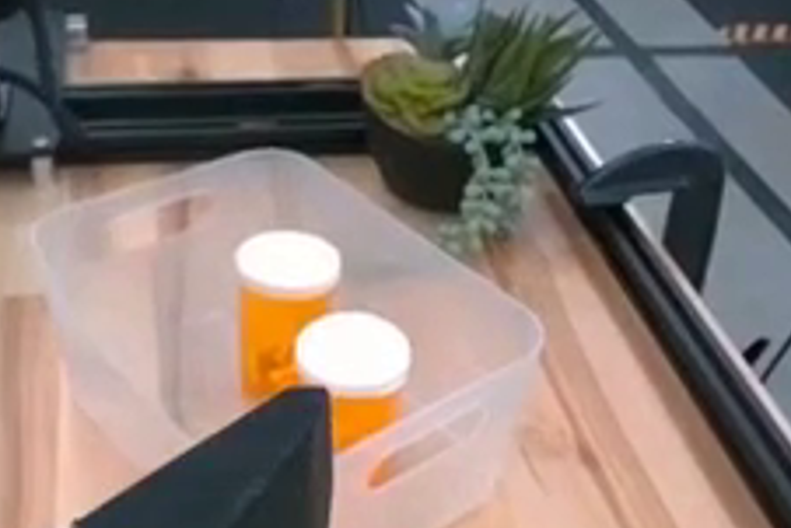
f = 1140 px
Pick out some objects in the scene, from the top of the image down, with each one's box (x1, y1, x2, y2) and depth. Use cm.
potted succulent plant: [364, 3, 592, 255], 64.5 cm
orange pill bottle: [234, 231, 343, 402], 48.6 cm
orange pill bottle: [294, 311, 413, 451], 44.1 cm

